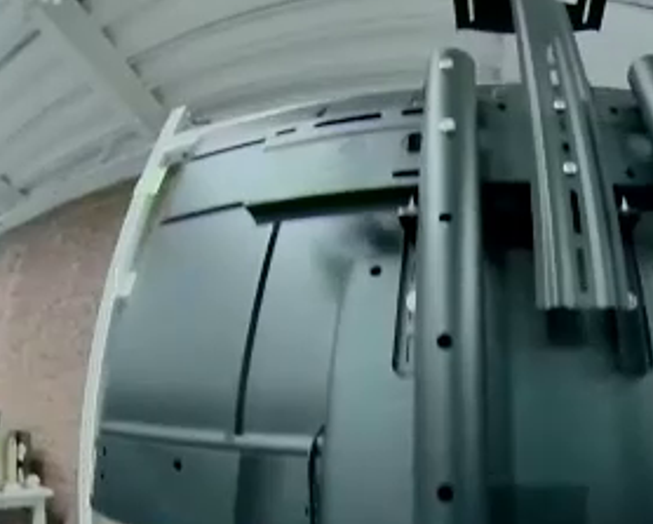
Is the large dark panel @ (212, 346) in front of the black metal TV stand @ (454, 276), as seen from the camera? No
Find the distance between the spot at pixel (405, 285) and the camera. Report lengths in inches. 13.6 in
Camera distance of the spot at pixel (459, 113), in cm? 30.3 cm
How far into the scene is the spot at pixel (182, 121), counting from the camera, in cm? 115.2 cm
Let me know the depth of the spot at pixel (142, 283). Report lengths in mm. 587 mm
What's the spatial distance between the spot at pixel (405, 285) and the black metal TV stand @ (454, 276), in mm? 118 mm
